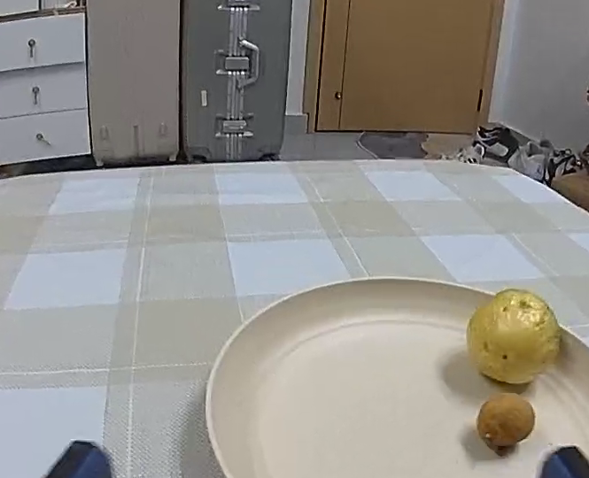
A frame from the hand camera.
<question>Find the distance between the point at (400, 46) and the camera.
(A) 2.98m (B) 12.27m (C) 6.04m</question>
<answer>(A)</answer>
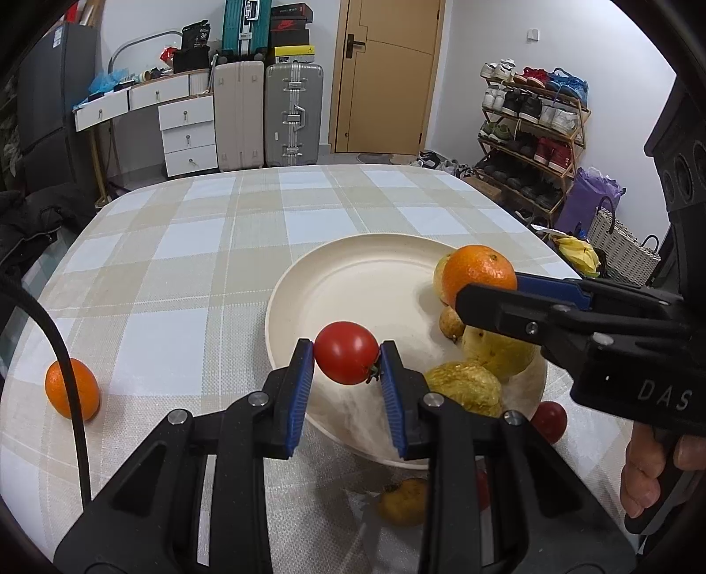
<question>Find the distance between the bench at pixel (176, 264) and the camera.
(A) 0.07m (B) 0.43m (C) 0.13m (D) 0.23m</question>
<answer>(D)</answer>
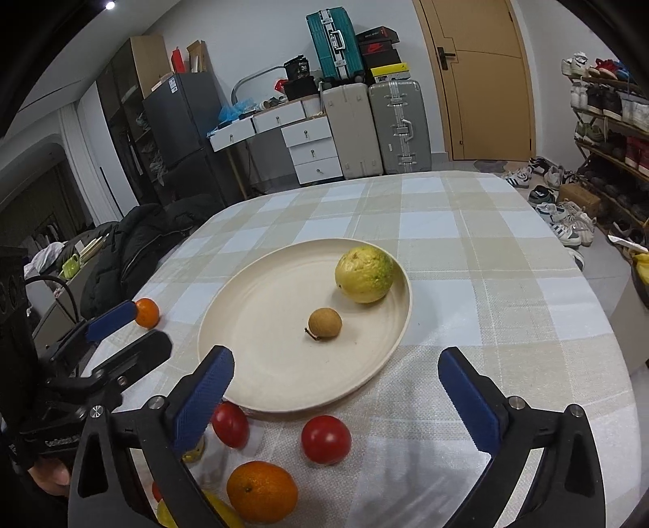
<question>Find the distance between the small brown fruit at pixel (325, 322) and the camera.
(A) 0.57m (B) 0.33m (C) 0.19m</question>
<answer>(C)</answer>
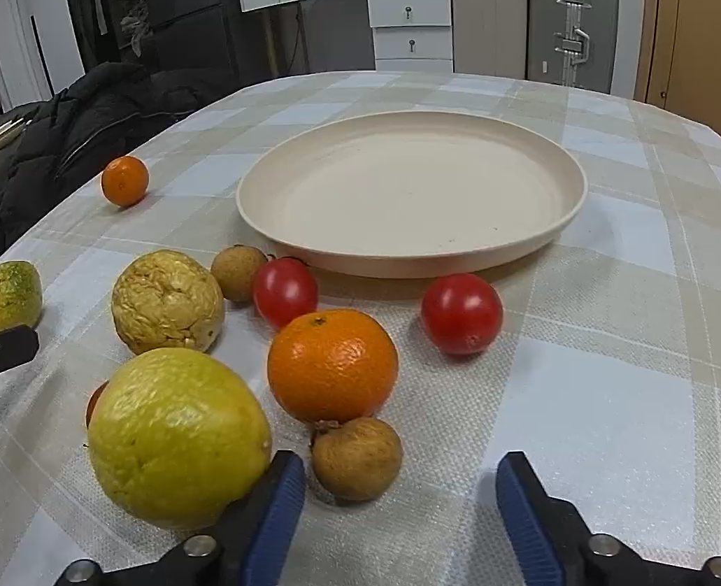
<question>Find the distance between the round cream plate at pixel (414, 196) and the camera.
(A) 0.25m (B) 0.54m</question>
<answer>(A)</answer>
